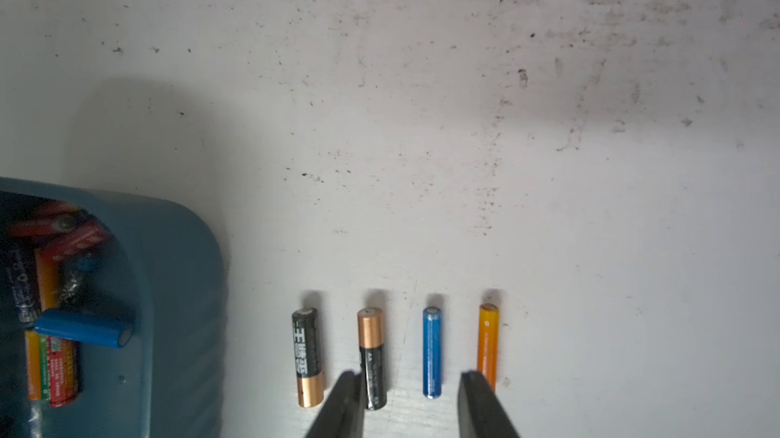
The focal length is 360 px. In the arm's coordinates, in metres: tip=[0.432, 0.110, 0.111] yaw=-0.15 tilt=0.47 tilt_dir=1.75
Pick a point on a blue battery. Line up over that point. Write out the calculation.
Blue battery: at (431, 314)
Spot straight below the gripper: (435, 281)
Offset right in the picture: about -0.001 m
Offset up in the picture: about -0.013 m
Picture right, in the arm's axes = (cos(yaw), sin(yaw)) = (cos(-0.15), sin(-0.15)) = (0.989, -0.149)
Picture up, in the arm's axes = (-sin(yaw), cos(yaw)) = (0.149, 0.989)
Move = offset right * picture right + offset up * picture up = -0.001 * (0.989, -0.149) + (-0.013) * (0.149, 0.989) = (-0.003, -0.013) m
New position = tip + move = (0.432, 0.110) + (-0.003, -0.013) = (0.429, 0.097) m
Distance to move = sqrt((-0.003)^2 + (-0.013)^2) = 0.013 m
Lined up before the move (within 0.02 m)? 0.013 < 0.02, so yes
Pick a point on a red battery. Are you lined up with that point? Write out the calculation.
Red battery: at (69, 244)
Spot straight below the gripper: (435, 281)
Offset right in the picture: about -0.222 m
Offset up in the picture: about 0.013 m
Picture right, in the arm's axes = (cos(yaw), sin(yaw)) = (cos(-0.15), sin(-0.15)) = (0.989, -0.149)
Picture up, in the arm's axes = (-sin(yaw), cos(yaw)) = (0.149, 0.989)
Move = offset right * picture right + offset up * picture up = -0.222 * (0.989, -0.149) + 0.013 * (0.149, 0.989) = (-0.218, 0.046) m
New position = tip + move = (0.432, 0.110) + (-0.218, 0.046) = (0.214, 0.156) m
Distance to move = sqrt((-0.218)^2 + 0.046^2) = 0.223 m
Lined up (within 0.02 m)? 0.223 >= 0.02, so no
